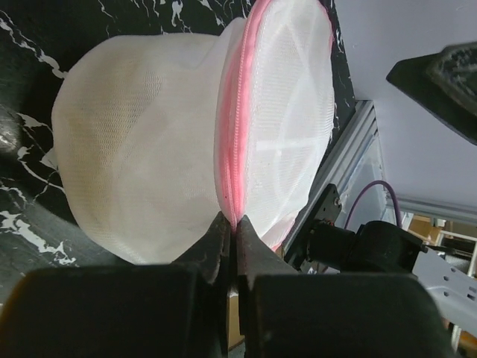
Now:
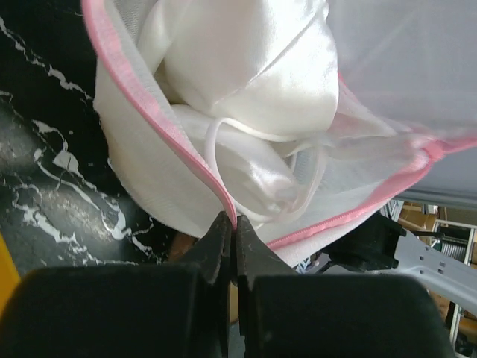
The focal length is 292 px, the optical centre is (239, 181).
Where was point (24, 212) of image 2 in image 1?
[3, 217]
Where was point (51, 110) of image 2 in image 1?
[41, 102]
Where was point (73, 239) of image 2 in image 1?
[60, 249]
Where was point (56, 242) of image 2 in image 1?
[39, 252]
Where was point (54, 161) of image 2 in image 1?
[42, 160]
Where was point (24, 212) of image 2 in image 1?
[4, 218]
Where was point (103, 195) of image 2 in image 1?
hidden
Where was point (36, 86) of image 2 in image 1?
[24, 73]
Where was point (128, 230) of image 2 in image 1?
hidden
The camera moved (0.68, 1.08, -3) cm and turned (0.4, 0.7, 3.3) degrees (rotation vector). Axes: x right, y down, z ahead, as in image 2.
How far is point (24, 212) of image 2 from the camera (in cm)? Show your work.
Match in image 1: (3, 217)
Lens distortion: small
Without the rotation = (3, 217) rotated by (-0.4, -0.7, -3.3) degrees = (-1, 233)
Disparity in x = -1 - 24 = -25 px
Pixels from centre = -1 - 239 = -240 px
Depth = (focal length * move right - pixels from centre * move ahead) / disparity = (292 * 0.68 - (-240) * (-3)) / (-25) = (198.56 - 720) / (-25) = -521.44 / (-25) = 20.9 cm
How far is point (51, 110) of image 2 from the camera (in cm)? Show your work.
Match in image 1: (41, 102)
Lens distortion: small
Without the rotation = (41, 102) rotated by (-0.4, -0.7, -3.3) degrees = (32, 115)
Disparity in x = 32 - 51 = -19 px
Pixels from centre = 32 - 239 = -207 px
Depth = (focal length * move right - pixels from centre * move ahead) / disparity = (292 * 0.68 - (-207) * (-3)) / (-19) = (198.56 - 621) / (-19) = -422.44 / (-19) = 22.2 cm
